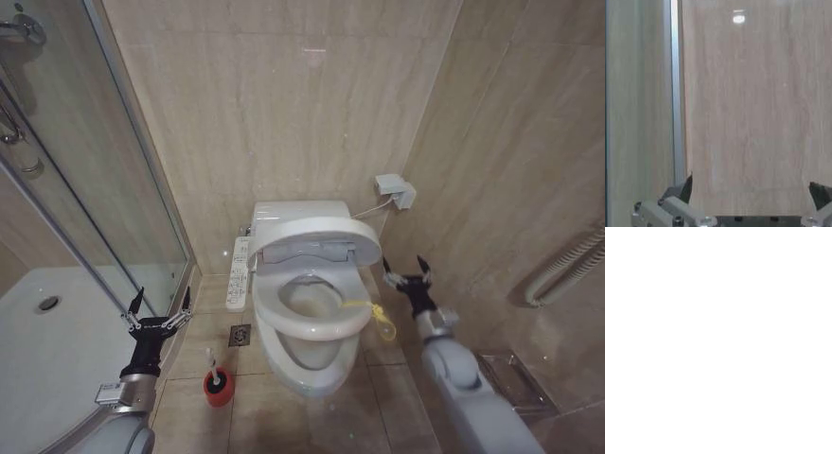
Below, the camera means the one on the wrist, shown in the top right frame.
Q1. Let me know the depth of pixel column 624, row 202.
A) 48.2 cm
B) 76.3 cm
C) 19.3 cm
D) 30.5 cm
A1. A

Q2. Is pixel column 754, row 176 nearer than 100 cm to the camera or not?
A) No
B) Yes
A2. B

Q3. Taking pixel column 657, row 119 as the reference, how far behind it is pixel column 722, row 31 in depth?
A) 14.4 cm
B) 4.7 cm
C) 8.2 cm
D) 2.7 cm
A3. A

